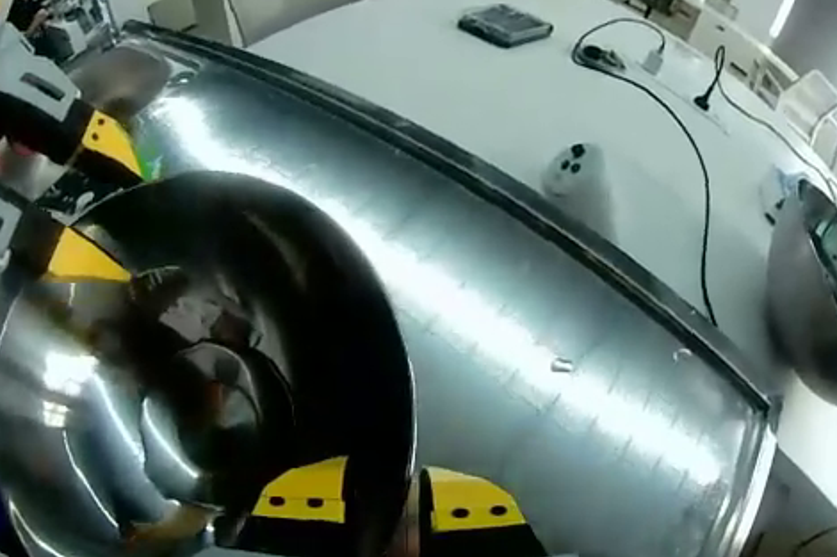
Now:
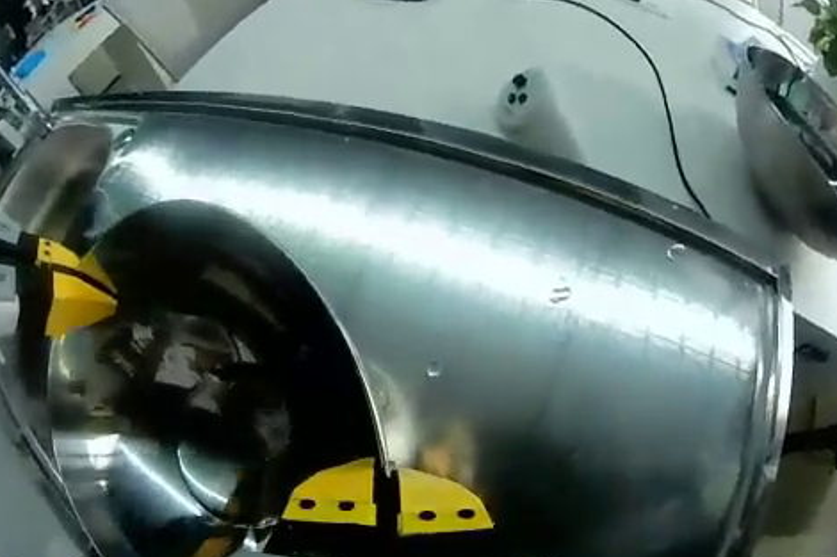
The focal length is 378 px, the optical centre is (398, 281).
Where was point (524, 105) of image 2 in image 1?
[575, 175]
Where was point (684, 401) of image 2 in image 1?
[649, 502]
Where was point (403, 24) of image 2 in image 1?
[482, 64]
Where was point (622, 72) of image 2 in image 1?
[673, 172]
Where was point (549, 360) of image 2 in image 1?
[531, 425]
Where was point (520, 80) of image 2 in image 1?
[578, 151]
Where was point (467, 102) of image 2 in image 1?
[522, 154]
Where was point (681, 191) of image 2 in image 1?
[699, 300]
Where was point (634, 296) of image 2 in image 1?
[630, 386]
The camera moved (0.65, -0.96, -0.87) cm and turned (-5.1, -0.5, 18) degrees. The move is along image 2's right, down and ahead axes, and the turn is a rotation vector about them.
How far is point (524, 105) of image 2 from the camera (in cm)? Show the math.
Same point in image 1: (575, 175)
Lens distortion: too large to triangulate
Estimated depth ≈ 30.3 cm
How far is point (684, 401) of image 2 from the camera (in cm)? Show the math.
Same point in image 1: (649, 502)
Lens distortion: too large to triangulate
Estimated depth ≈ 18.1 cm
